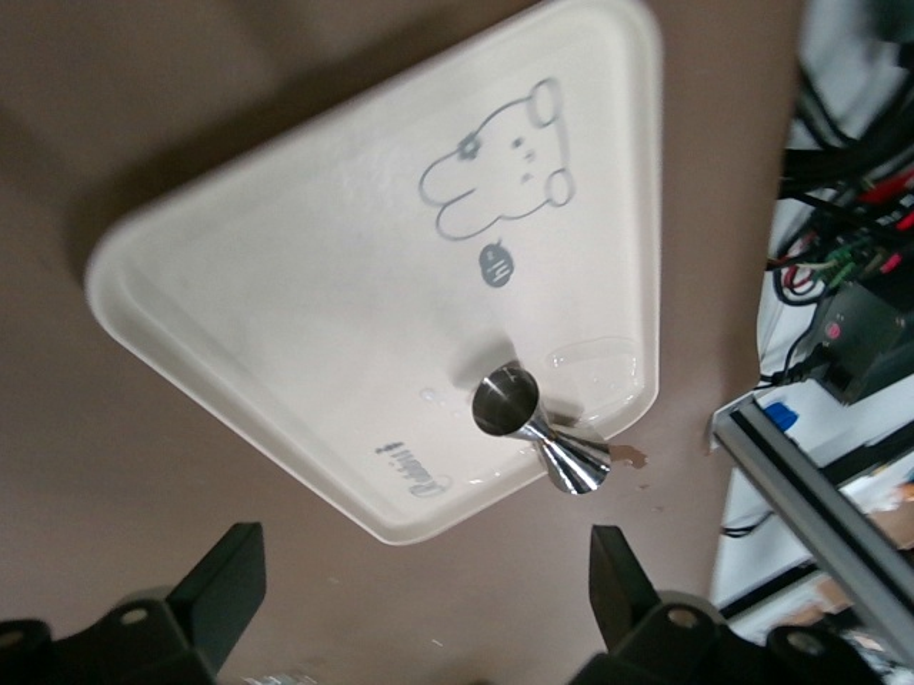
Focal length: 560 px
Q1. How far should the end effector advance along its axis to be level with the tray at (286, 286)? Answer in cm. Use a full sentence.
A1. The axial distance from the jaws to the tray at (286, 286) is 6.3 centimetres.

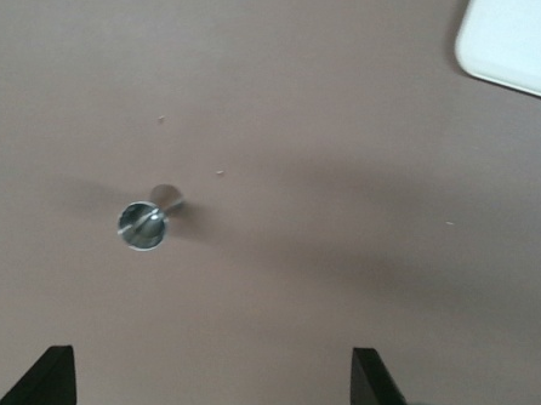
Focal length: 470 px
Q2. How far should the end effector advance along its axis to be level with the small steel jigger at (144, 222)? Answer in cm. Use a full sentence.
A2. The axial distance from the jaws to the small steel jigger at (144, 222) is 29.7 centimetres.

